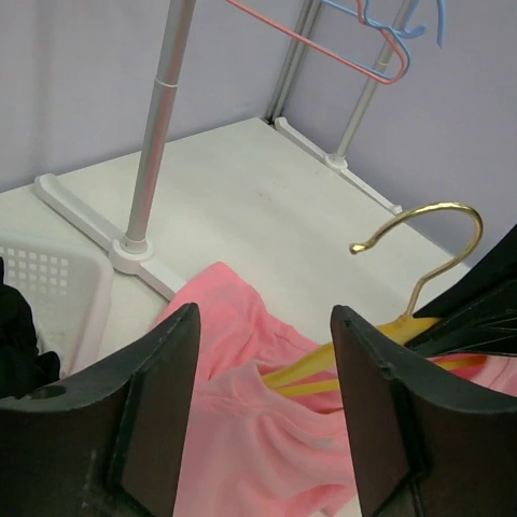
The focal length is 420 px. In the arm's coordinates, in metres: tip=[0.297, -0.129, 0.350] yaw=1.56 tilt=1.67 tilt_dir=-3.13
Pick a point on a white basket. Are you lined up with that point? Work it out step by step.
White basket: pixel (63, 280)
Spot straight below the gripper: below the picture
Offset right in the picture ~ -0.155 m
Offset up in the picture ~ 0.218 m
Picture right, in the arm's axes = (cos(yaw), sin(yaw)) = (cos(1.56), sin(1.56)) = (0.011, 1.000)
Picture up, in the arm's axes = (-sin(yaw), cos(yaw)) = (-1.000, 0.011)
Move = offset right * picture right + offset up * picture up = -0.155 * (0.011, 1.000) + 0.218 * (-1.000, 0.011) = (-0.220, -0.153) m
Target = tip + move = (0.297, -0.129) + (-0.220, -0.153) = (0.077, -0.282) m
Distance to move = sqrt((-0.220)**2 + (-0.153)**2) = 0.268 m
Lined up (within 0.02 m)? 0.268 >= 0.02, so no
